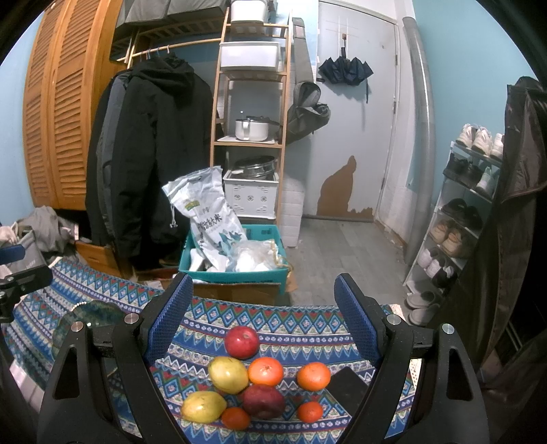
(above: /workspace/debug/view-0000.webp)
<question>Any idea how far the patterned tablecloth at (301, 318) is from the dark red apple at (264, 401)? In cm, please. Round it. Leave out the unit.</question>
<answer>24</answer>
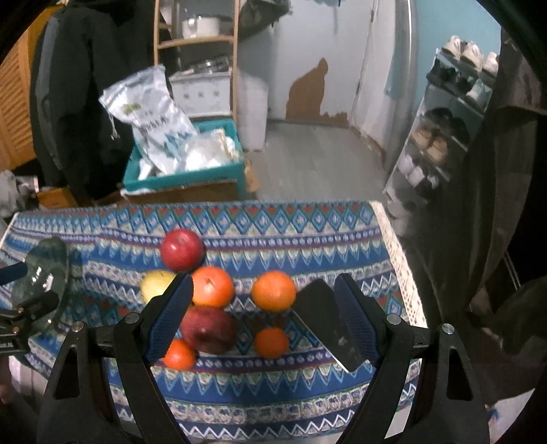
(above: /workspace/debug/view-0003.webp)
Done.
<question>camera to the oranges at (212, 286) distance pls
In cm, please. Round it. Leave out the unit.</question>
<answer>27</answer>
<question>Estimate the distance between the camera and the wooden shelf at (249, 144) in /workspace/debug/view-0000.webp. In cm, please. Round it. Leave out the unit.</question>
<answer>80</answer>
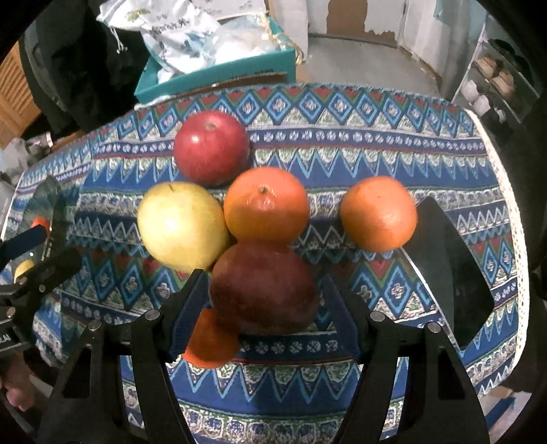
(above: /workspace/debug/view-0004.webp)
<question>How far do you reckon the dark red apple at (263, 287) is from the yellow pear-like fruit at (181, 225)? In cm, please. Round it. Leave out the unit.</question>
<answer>7</answer>
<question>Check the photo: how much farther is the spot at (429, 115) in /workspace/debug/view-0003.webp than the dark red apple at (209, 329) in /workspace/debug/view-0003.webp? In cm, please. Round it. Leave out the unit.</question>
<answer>42</answer>
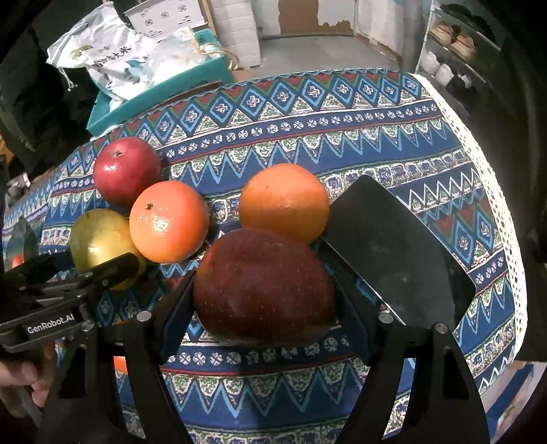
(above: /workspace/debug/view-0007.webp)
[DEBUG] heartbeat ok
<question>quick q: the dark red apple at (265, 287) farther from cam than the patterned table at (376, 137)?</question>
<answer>No.</answer>
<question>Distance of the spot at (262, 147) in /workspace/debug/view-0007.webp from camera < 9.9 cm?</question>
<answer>No.</answer>
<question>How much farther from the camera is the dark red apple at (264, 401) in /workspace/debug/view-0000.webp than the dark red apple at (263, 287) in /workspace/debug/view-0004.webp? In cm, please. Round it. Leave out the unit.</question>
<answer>13</answer>
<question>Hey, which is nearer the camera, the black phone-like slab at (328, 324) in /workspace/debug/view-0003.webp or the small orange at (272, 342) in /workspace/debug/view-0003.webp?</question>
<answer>small orange</answer>
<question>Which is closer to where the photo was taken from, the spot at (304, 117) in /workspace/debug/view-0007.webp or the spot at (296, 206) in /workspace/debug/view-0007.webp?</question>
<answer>spot at (296, 206) in /workspace/debug/view-0007.webp</answer>
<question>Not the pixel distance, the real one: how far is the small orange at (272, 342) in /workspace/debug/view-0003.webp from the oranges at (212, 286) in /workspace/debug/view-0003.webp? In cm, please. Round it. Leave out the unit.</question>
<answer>11</answer>
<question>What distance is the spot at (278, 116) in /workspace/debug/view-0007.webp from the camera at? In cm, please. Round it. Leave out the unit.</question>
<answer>21</answer>
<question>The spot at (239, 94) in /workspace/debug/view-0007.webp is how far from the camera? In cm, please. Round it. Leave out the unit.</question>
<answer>21</answer>
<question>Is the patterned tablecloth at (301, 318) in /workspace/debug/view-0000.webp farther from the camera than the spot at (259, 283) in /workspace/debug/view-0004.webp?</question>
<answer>Yes.</answer>
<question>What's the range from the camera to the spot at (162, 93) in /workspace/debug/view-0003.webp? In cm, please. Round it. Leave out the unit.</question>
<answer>51</answer>
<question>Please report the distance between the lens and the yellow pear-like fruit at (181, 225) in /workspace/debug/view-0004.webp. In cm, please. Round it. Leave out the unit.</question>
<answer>13</answer>
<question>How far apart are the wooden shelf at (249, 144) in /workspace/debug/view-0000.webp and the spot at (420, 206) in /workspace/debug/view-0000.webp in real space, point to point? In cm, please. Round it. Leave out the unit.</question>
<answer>118</answer>
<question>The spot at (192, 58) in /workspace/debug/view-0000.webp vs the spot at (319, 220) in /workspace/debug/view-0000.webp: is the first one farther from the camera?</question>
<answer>No.</answer>
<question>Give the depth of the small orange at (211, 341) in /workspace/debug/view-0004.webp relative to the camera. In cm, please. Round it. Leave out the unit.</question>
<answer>12</answer>
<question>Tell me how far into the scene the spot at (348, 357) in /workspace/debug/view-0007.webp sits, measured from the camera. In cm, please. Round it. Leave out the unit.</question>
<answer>12</answer>
